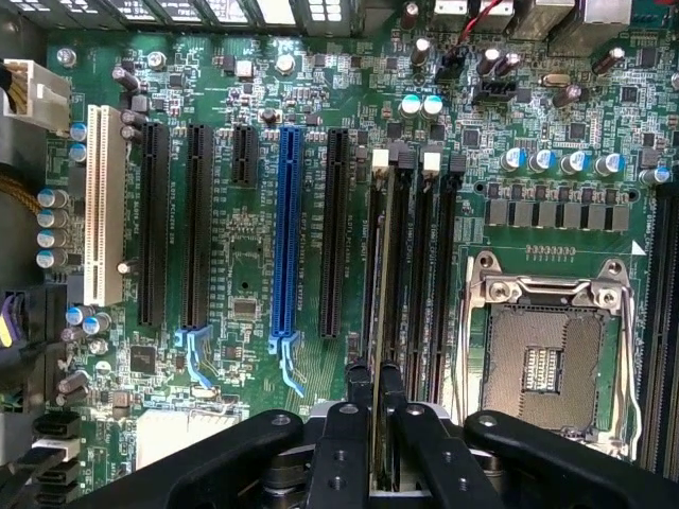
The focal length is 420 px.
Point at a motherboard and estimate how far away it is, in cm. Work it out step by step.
Pixel: (420, 195)
Edge pixels: (38, 257), (669, 230)
Size in pixels = sqrt((669 - 38)**2 + (257 - 230)**2) = 632 px
Physical size ~ 27.5 cm
Distance = focal length * physical size / size in pixels = 420 * 27.5 / 632 = 18.3 cm
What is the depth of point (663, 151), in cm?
17.9
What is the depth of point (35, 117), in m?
0.17
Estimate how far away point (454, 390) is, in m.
0.19
